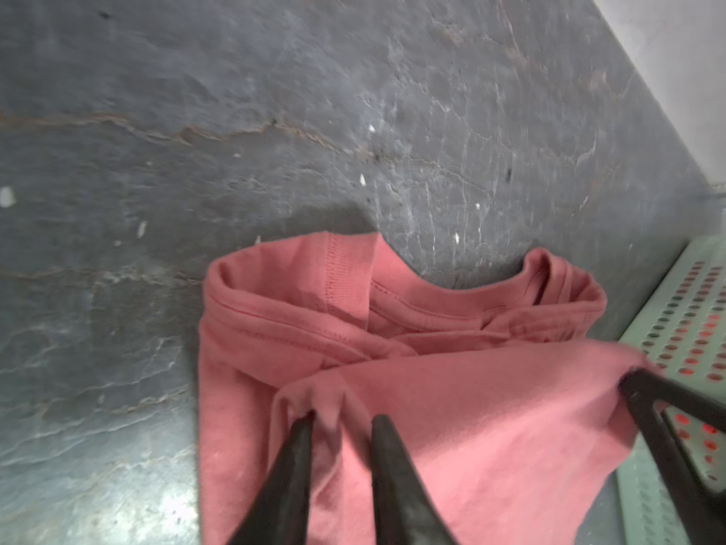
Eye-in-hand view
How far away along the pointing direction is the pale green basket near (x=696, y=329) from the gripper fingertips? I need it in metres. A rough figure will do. about 0.16 metres
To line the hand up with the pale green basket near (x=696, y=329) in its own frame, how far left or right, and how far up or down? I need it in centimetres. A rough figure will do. 33 centimetres right; 9 centimetres down
